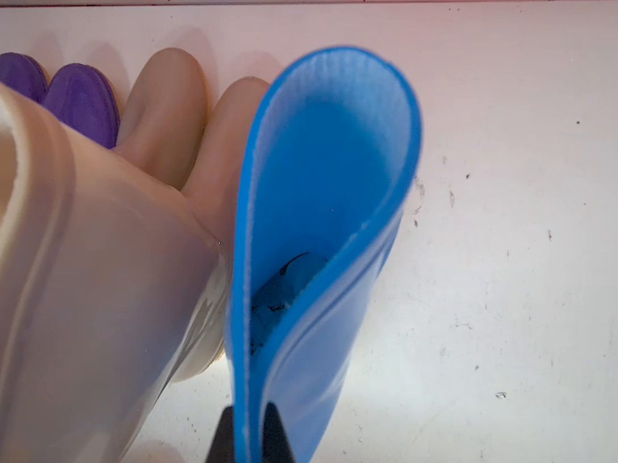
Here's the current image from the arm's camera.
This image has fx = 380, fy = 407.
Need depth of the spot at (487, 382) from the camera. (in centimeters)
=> approx. 32.8 cm
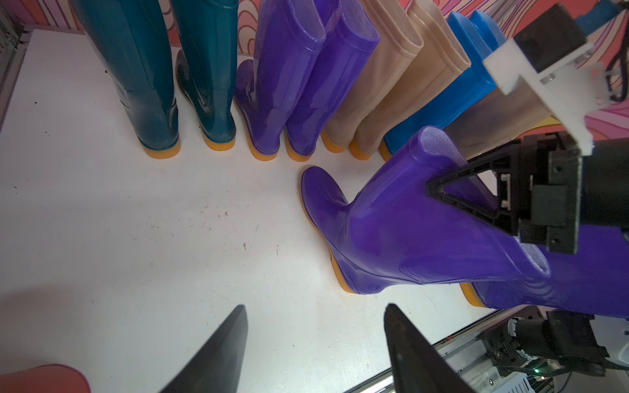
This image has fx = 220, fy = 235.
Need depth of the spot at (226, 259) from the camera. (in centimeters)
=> approx. 35.6 cm
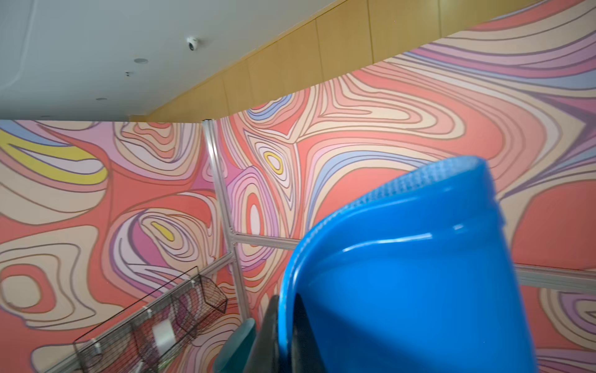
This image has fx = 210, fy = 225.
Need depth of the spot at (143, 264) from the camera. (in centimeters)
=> approx. 68.4 cm
